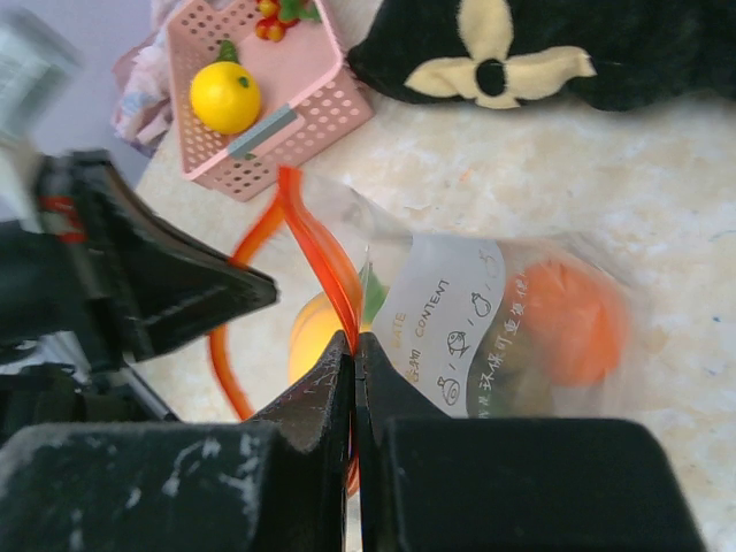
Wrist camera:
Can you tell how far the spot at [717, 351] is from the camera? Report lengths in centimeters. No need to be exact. About 28 cm.
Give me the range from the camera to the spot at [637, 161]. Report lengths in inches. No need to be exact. Close to 13 in.
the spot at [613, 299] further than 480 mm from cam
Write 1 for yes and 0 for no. 0
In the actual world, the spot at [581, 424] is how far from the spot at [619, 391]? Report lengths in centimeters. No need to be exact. Estimated: 31 cm.
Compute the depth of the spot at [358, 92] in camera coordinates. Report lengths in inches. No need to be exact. Its depth is about 17 in.
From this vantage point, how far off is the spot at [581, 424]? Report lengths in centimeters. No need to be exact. Around 3 cm.
